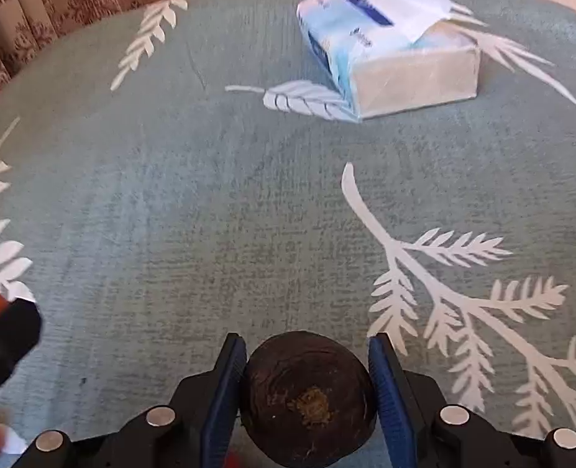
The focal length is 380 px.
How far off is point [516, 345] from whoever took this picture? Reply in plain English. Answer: The estimated depth of point [516, 345] from the camera is 13.3cm.
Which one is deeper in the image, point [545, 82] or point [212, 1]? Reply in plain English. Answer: Of point [212, 1] and point [545, 82], the more distant from the viewpoint is point [212, 1].
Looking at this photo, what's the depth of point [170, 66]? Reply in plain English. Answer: The distance between the lens and point [170, 66] is 31.3cm.
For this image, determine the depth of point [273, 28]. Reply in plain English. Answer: The camera sees point [273, 28] at a depth of 31.9cm.
